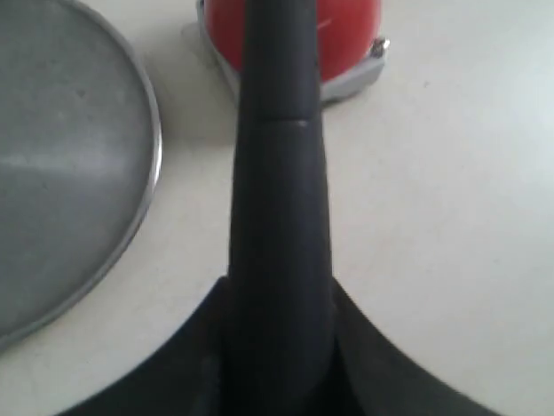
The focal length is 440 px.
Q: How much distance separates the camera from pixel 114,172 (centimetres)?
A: 23.2 centimetres
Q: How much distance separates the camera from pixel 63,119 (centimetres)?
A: 24.2 centimetres
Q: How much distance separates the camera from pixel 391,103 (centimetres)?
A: 26.1 centimetres
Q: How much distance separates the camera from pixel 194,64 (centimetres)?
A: 25.9 centimetres
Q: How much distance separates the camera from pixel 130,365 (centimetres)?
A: 22.0 centimetres
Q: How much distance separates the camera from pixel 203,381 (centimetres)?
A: 6.7 centimetres
